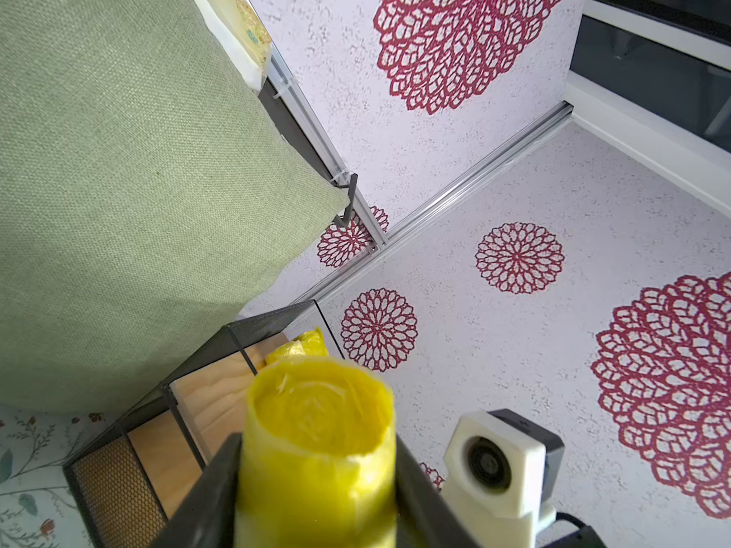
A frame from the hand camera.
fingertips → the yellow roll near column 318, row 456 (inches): 1.4
